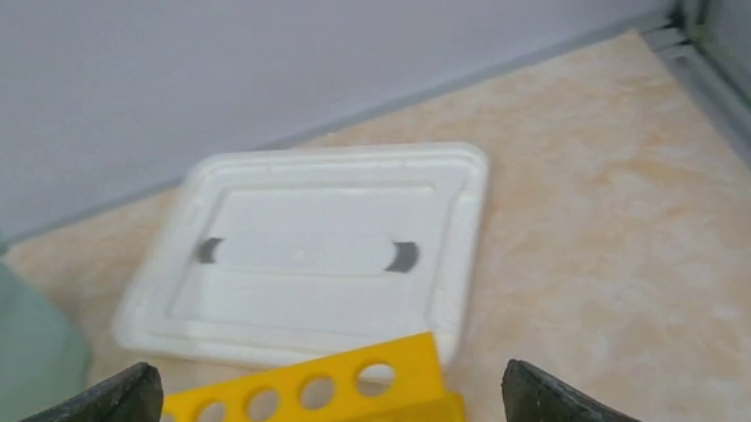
[request] Relative to the gripper, is the white lid @ (306, 265) on the left?
[reply] yes
[request] By how much should the gripper move forward to bring its tips level with the white lid @ (306, 265)? Round it.
[reply] 0.24 m
